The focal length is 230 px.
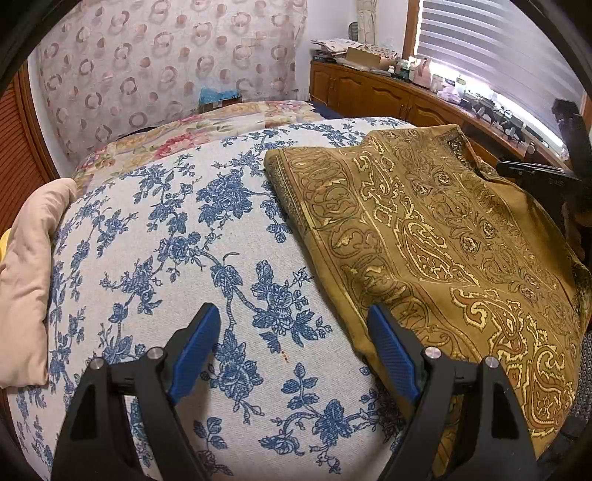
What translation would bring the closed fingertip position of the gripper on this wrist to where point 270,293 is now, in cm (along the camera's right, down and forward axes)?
(-1.4, -0.7, 0.0)

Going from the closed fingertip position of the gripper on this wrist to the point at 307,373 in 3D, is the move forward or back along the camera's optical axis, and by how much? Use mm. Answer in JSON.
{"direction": "back", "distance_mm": 28}

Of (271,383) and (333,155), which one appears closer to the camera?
(271,383)

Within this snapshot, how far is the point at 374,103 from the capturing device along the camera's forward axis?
1291 mm

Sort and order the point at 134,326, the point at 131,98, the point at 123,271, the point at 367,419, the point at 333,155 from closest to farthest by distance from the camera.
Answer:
the point at 367,419
the point at 134,326
the point at 123,271
the point at 333,155
the point at 131,98

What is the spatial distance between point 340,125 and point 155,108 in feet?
5.871

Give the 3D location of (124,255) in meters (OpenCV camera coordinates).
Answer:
(-0.131, 0.008, 0.140)

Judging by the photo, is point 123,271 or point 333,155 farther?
point 333,155

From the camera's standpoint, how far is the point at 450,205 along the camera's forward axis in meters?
0.184

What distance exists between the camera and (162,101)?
1.306 meters

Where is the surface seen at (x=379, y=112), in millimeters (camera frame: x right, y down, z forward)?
(588, -918, 1299)

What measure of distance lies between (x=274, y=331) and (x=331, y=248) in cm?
6.1

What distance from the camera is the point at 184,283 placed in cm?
13.1

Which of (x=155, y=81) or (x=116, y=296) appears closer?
(x=116, y=296)

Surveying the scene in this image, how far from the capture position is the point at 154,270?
135mm

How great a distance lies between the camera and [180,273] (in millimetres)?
135

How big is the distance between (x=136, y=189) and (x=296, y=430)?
24.8cm

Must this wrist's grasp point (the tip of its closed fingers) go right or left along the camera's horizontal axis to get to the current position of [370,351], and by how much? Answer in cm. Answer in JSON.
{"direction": "right", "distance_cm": 4.1}

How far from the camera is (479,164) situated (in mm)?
209

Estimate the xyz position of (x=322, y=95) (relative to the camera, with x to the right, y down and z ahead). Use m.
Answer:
(0.257, -1.371, 1.739)

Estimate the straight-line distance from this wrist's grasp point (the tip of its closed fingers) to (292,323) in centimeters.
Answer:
1.3

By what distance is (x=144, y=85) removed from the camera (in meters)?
1.122

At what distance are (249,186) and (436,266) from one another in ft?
0.544

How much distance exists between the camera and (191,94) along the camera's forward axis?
4.562 feet

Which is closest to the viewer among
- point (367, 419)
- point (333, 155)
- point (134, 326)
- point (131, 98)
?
point (367, 419)

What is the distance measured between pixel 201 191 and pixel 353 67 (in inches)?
69.97

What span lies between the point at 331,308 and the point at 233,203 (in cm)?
11.2
